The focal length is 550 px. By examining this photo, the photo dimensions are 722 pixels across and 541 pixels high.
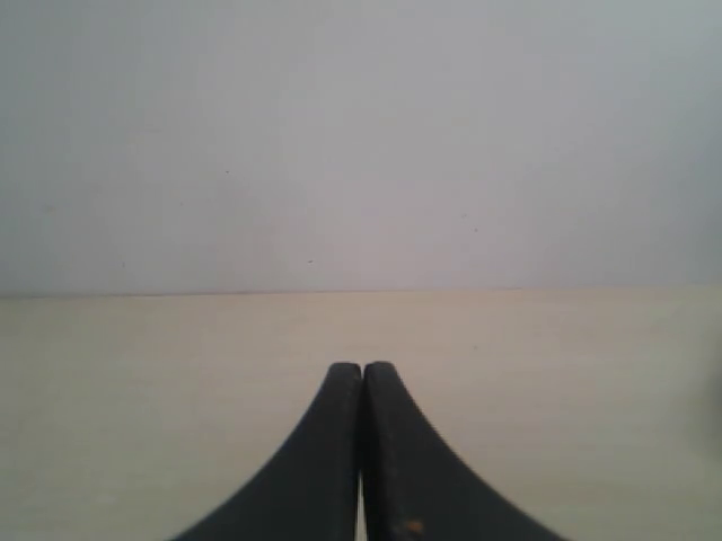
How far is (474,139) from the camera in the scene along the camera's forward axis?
64.0cm

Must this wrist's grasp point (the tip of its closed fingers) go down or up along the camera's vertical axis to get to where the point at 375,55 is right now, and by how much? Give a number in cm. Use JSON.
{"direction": "up", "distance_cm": 24.5}

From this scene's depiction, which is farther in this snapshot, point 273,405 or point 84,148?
point 84,148

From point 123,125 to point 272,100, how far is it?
178mm

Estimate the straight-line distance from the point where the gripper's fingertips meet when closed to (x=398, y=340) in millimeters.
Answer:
474

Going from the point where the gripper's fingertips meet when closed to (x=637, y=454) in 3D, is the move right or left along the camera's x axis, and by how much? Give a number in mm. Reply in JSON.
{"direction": "right", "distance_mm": 209}

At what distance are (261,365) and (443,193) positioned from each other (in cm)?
29.2

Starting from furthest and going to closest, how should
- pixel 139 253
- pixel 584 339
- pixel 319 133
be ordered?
pixel 139 253, pixel 319 133, pixel 584 339

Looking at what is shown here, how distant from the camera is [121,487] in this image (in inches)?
16.29

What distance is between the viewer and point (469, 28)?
1.954 feet

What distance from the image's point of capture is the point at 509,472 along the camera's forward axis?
41.1 centimetres

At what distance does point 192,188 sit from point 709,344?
59.3 cm

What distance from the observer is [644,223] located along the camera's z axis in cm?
67.2

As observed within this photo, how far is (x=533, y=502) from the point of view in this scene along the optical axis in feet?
1.264

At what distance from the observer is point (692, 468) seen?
1.347 ft

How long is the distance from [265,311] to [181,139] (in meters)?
0.226

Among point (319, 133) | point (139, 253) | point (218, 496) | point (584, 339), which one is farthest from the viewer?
point (139, 253)

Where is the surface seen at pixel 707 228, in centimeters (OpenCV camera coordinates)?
(41.6, -2.5, 67.1)

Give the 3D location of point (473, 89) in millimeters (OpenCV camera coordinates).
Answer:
(126, -177, 619)

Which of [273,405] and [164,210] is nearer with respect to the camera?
[273,405]

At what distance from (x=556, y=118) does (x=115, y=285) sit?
0.582 m

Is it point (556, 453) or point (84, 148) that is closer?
point (556, 453)

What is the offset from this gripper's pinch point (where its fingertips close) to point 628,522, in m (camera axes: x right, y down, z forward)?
(0.175, 0.146, 0.247)

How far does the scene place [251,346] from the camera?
59.3 cm

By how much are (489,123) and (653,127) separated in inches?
7.19

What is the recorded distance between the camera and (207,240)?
0.700 m

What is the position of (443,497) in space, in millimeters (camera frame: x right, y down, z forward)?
(10, 31, 70)
